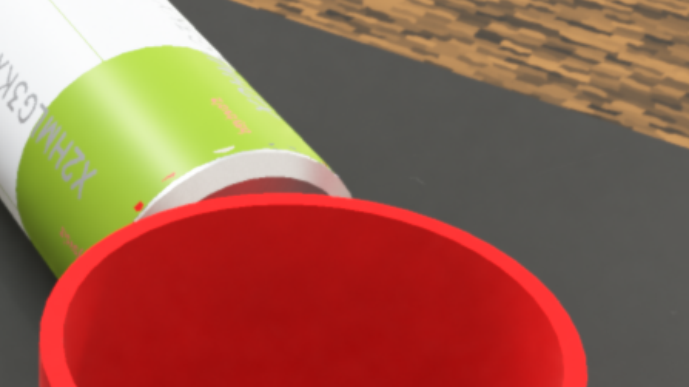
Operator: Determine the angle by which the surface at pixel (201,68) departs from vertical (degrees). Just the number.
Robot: 73
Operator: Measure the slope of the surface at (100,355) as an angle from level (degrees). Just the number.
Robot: 87
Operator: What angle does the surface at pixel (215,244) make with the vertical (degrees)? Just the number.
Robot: 1
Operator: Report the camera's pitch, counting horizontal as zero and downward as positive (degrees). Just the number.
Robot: 32
